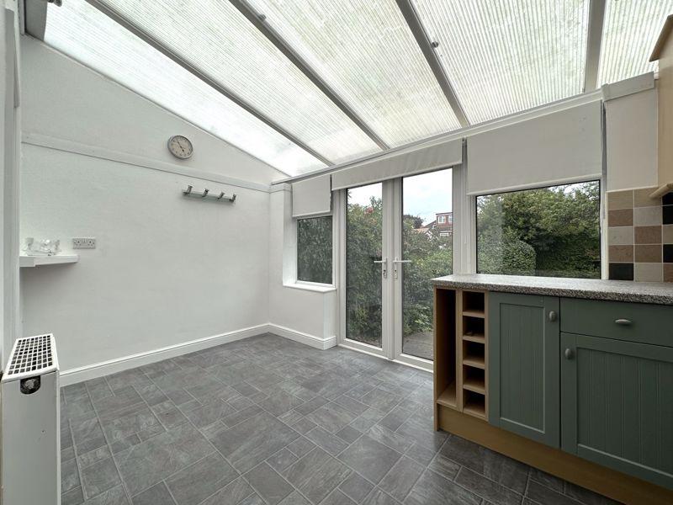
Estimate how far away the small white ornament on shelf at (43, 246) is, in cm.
224.4
